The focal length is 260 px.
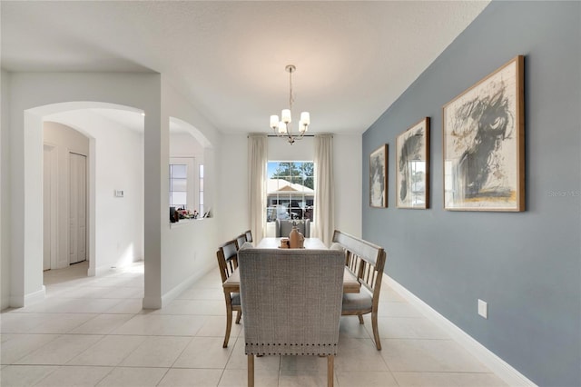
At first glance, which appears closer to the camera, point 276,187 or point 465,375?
point 465,375

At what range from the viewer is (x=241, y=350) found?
7.06ft

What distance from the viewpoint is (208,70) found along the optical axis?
288 centimetres

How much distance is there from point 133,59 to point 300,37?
1.73 metres

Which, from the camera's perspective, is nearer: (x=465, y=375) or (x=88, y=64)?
(x=465, y=375)

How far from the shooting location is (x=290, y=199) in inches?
227

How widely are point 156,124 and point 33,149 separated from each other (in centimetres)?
157

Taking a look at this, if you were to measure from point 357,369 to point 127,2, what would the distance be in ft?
10.2

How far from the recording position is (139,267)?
493 centimetres

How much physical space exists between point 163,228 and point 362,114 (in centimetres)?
339

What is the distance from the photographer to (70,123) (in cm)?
388

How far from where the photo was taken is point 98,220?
4367mm

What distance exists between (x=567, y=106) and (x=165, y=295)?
3.75 m

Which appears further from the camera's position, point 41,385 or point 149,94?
point 149,94

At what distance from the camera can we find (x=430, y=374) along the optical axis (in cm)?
184

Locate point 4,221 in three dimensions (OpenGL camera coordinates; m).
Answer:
(-3.21, -0.31, -2.98)

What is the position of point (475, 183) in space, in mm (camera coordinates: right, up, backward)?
(1409, 73, -2018)

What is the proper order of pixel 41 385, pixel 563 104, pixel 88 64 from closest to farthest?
pixel 563 104
pixel 41 385
pixel 88 64

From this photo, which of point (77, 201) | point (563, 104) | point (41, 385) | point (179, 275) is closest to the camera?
point (563, 104)

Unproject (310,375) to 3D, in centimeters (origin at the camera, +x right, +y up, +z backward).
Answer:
(14, -126, -184)

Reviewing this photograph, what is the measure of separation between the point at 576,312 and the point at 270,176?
4931mm

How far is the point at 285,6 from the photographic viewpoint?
1.93 m

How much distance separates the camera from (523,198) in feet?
5.31
